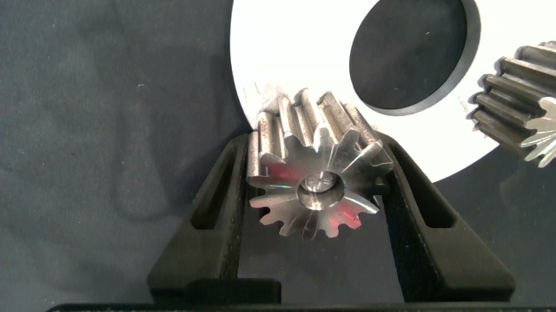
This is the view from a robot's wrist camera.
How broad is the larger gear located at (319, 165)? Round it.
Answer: 5 centimetres
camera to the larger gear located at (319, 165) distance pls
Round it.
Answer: 9 centimetres
